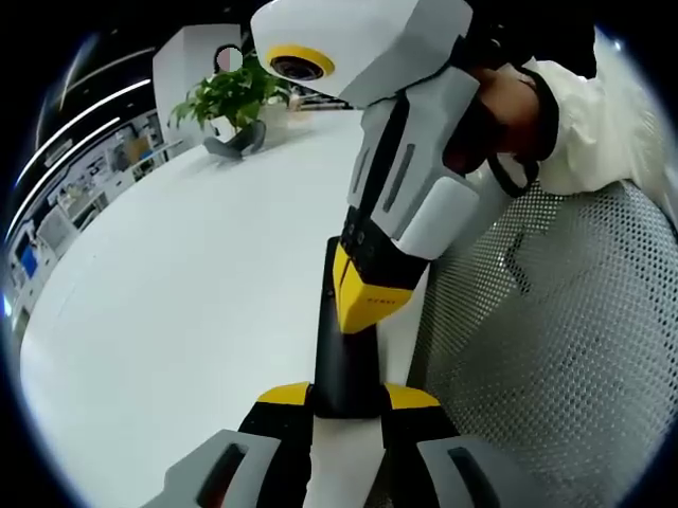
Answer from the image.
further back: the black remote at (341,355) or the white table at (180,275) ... The white table.
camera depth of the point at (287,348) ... 5.7 in.
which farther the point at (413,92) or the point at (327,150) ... The point at (327,150).
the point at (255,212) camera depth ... 10.6 in.
